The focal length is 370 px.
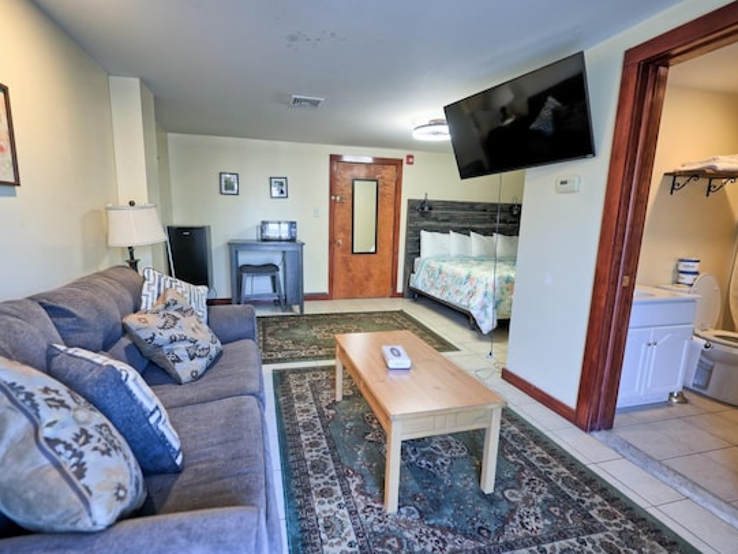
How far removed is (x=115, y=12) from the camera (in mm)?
1746

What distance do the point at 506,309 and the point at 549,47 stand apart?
7.52 ft

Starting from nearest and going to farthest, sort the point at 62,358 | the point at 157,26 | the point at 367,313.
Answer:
the point at 62,358 < the point at 157,26 < the point at 367,313

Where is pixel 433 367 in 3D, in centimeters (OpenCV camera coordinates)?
(32, 47, 192)

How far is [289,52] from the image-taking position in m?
2.15

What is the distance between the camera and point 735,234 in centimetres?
305

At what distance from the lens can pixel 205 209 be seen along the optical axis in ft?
15.0

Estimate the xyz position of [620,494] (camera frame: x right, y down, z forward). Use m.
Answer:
(1.11, 0.97, 1.69)

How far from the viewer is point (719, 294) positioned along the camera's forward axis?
2.92m

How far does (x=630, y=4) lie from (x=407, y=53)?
1.04 metres

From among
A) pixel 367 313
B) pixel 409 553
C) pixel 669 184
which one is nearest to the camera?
pixel 409 553

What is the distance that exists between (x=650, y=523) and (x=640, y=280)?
1.81 metres

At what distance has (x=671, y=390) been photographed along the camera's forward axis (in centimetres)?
254

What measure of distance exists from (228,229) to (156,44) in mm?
2797

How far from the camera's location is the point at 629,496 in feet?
5.52

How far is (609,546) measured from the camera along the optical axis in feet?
4.63

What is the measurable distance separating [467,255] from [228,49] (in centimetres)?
392

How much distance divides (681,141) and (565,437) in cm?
217

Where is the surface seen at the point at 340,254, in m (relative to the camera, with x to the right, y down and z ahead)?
(-0.42, -0.31, 5.23)

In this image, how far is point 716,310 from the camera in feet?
9.42

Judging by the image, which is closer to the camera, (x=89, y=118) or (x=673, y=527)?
(x=673, y=527)

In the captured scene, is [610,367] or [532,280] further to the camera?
[532,280]

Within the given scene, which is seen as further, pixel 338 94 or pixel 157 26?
pixel 338 94
